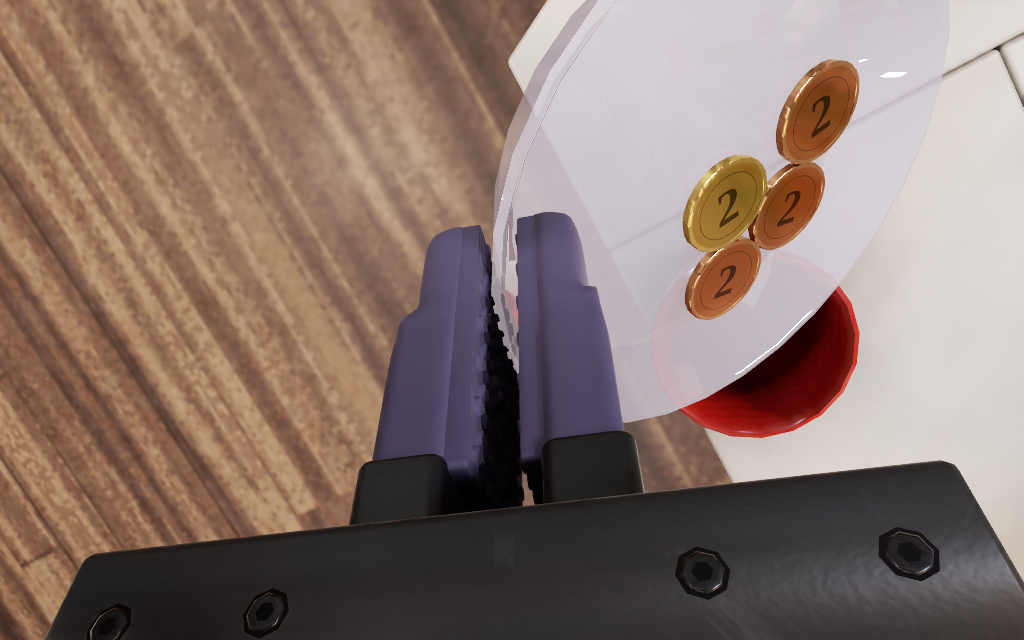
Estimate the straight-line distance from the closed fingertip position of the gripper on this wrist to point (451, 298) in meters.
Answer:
0.029

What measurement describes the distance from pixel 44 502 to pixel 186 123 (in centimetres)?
105.2

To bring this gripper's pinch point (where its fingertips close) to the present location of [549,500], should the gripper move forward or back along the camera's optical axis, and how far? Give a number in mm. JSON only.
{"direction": "back", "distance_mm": 58}

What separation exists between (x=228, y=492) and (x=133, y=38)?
0.976 m

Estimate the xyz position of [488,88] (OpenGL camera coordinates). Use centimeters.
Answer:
(-4.1, 40.8, -113.7)

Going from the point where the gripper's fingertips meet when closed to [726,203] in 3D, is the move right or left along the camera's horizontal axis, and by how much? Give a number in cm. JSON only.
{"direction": "right", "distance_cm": 5.0}

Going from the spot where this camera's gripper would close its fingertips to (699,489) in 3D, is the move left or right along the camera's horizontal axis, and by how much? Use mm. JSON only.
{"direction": "right", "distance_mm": 18}

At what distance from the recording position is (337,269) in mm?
1286

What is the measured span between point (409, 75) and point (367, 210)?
0.854ft

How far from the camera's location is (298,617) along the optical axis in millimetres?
64

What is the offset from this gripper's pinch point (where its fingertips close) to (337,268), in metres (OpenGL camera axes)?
(-0.349, 0.097, -1.154)

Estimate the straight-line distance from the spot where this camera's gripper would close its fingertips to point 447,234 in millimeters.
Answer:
22

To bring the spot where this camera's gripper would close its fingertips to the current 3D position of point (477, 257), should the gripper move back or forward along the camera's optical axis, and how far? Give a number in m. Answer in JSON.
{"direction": "back", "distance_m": 0.020}

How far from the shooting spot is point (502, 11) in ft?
3.611

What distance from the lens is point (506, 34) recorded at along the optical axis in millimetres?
1108

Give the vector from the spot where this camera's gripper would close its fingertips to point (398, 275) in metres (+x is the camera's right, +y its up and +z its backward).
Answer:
(-0.223, 0.082, -1.129)

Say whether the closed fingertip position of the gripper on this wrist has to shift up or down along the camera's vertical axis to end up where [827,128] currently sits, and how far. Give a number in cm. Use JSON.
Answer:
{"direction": "up", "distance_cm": 4.1}

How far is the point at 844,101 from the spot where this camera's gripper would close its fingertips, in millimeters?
94

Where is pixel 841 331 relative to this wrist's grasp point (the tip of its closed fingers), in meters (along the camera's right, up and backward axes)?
(0.102, -0.009, -0.071)

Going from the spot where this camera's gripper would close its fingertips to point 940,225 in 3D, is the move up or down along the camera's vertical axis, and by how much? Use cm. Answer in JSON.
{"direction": "up", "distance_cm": 2.8}
